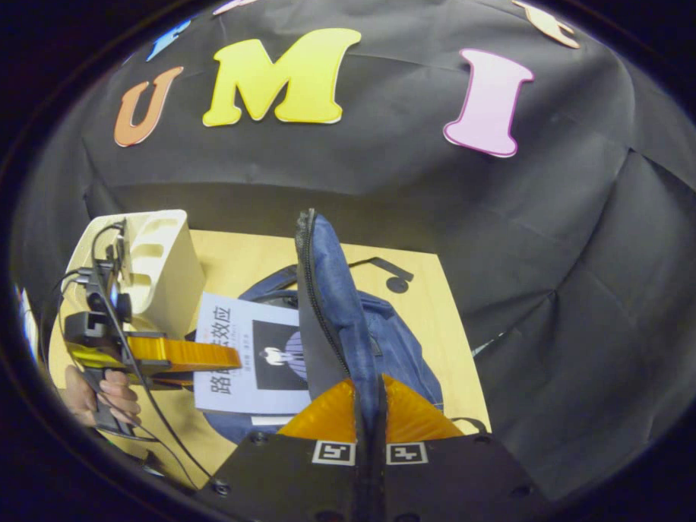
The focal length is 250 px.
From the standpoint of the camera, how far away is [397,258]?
68.0cm

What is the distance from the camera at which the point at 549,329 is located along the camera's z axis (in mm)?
606

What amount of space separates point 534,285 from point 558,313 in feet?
0.476

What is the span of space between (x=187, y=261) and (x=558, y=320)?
3.422ft

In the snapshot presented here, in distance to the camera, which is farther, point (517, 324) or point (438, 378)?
point (517, 324)

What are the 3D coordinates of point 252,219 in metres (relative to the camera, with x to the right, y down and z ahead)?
(-0.261, -0.133, 0.647)

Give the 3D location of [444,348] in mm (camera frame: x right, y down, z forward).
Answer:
(199, 200, 459)

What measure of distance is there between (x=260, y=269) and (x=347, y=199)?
28.2cm

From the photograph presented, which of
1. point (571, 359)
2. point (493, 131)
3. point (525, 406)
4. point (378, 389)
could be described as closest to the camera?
point (378, 389)

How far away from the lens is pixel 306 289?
0.143 meters

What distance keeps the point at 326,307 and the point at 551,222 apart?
69.1 centimetres

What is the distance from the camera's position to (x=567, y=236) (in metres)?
0.514

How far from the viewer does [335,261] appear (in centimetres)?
14.1

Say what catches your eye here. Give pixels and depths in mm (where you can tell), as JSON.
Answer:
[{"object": "table", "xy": [419, 295], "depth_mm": 576}, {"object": "cream bookshelf", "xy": [153, 264], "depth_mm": 340}, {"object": "dark picture panel", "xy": [278, 378]}]

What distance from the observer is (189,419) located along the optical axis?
0.278 meters

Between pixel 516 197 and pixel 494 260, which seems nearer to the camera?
pixel 516 197

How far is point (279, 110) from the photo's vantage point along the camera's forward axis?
1.459 ft

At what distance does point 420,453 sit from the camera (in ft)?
0.180
